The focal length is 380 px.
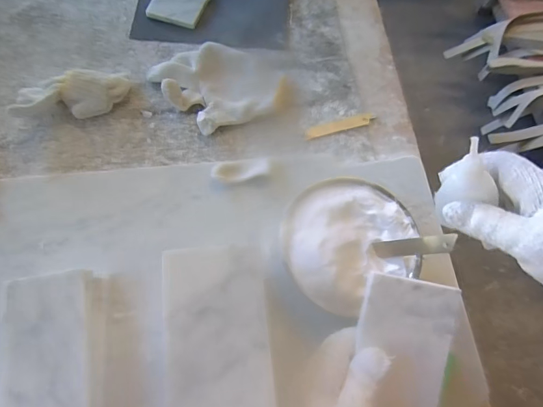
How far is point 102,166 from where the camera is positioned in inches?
18.41

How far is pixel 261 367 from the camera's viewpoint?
0.261 meters

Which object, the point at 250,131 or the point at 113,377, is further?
the point at 250,131

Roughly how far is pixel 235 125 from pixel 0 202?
0.296 metres

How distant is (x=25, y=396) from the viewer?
0.325 metres

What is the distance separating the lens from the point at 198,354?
0.863 ft

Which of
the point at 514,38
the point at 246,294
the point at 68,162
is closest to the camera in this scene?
the point at 246,294

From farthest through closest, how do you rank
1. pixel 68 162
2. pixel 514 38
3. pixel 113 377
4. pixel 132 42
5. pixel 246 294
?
pixel 514 38
pixel 132 42
pixel 68 162
pixel 113 377
pixel 246 294

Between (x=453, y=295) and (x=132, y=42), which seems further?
(x=132, y=42)

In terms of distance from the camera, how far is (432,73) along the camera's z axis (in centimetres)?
170.1

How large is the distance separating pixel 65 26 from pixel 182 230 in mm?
375

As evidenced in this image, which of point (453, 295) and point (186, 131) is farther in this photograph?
point (186, 131)

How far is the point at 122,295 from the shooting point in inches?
15.68

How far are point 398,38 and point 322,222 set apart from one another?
1.854 meters

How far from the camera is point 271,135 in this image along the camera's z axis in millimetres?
491

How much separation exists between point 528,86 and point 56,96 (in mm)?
1497

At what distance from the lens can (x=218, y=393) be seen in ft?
0.829

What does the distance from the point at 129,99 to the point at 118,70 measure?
0.050 metres

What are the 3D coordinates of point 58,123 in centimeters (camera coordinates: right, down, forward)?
(-27.5, -10.3, 48.2)

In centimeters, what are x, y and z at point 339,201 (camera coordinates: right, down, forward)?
(7.4, -0.2, 41.3)

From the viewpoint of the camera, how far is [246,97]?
1.653ft

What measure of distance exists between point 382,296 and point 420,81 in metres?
1.727

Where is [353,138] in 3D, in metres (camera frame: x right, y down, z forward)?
(0.109, -0.087, 0.504)
